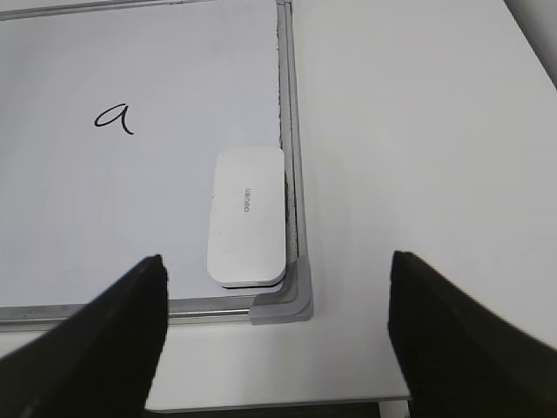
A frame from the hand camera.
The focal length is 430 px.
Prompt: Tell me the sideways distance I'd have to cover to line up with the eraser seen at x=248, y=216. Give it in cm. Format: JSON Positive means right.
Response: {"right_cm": -1.9}

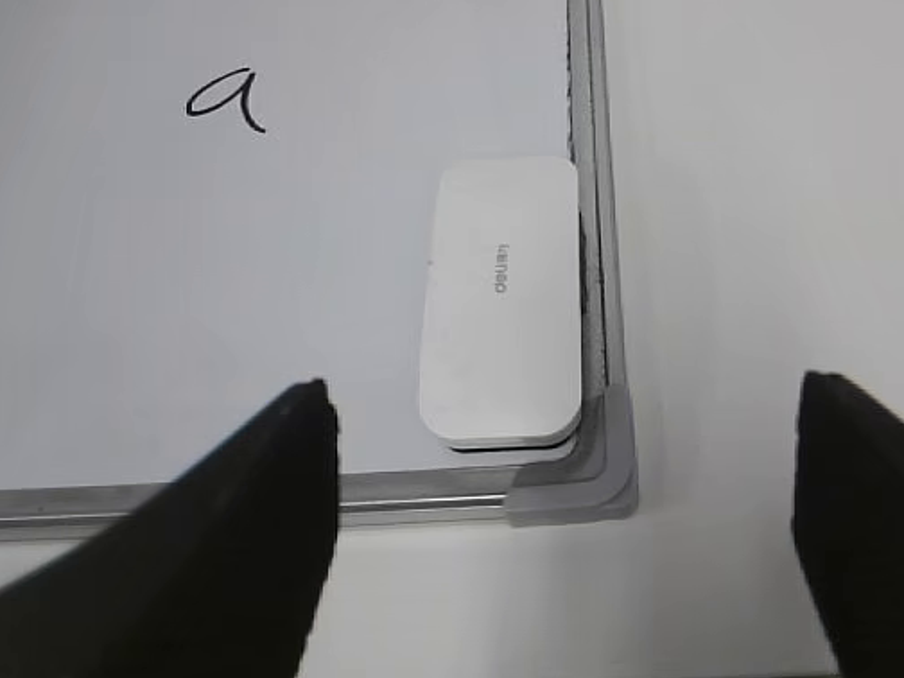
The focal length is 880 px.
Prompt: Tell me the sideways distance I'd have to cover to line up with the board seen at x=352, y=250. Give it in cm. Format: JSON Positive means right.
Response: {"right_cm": -9.0}

